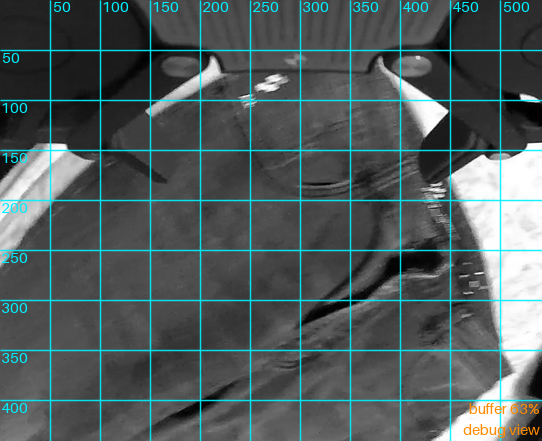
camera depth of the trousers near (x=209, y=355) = 28.3 centimeters.
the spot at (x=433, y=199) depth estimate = 30.3 centimeters.
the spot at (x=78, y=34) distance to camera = 5.4 centimeters.
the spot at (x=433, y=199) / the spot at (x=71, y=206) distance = 28.7 centimeters.
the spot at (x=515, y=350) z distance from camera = 38.4 centimeters.
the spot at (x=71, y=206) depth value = 27.4 centimeters.
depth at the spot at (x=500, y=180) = 33.2 centimeters.
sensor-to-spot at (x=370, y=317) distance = 32.2 centimeters.
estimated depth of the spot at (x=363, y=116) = 27.9 centimeters.
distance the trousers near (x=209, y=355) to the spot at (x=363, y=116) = 21.3 centimeters.
